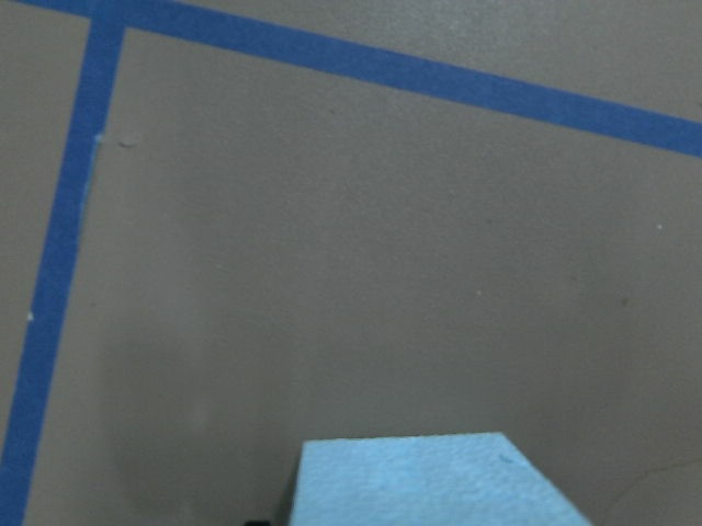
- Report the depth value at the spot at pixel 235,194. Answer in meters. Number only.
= 0.144
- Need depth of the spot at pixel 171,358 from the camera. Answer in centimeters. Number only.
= 14.3
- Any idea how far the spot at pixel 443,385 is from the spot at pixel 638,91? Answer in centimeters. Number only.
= 10.3
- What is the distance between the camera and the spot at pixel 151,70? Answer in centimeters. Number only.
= 14.2
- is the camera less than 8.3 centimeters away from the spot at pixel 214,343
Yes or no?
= No.
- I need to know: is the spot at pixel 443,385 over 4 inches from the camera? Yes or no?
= Yes.
